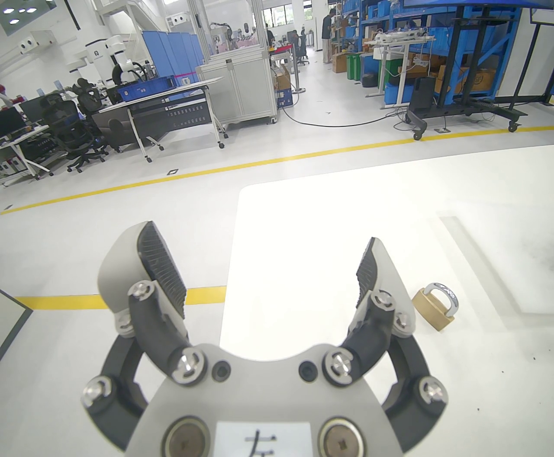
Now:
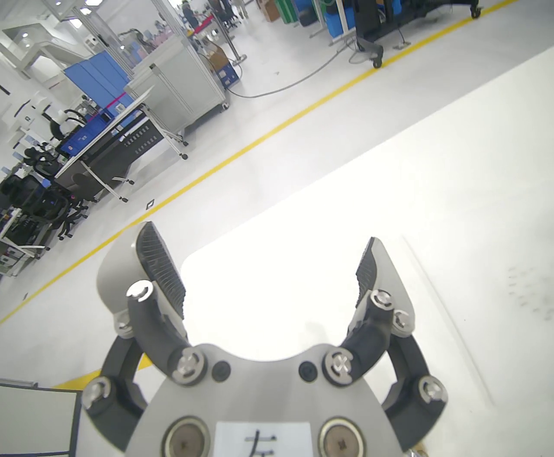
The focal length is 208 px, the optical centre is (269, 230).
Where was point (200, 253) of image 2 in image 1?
[261, 186]
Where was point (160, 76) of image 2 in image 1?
[231, 72]
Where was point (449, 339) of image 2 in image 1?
[468, 271]
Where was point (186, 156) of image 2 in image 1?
[223, 146]
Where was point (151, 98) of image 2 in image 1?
[215, 86]
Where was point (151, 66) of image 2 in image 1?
[227, 61]
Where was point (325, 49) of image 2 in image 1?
[376, 110]
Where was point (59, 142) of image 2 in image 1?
[114, 85]
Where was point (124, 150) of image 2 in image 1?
[167, 118]
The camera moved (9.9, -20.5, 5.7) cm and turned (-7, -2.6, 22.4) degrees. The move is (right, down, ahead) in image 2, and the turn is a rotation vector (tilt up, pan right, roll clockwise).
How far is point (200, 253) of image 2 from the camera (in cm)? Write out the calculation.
In image 1: (261, 186)
Lens distortion: small
Without the rotation = (261, 186) rotated by (7, 2.6, -22.4) degrees = (248, 164)
Shift in y = 164 - 253 = -89 px
Pixels from centre = 164 - 230 = -66 px
Depth = (focal length × move down - pixels from centre × move ahead) / shift = (208 × (-20.5) - (-66) × 5.7) / (-89) = (-4264 - (-376.2)) / (-89) = -3887.8 / (-89) = 43.7 cm
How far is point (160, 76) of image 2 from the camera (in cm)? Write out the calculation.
In image 1: (231, 72)
Lens distortion: too large to triangulate
Depth ≈ 224.0 cm
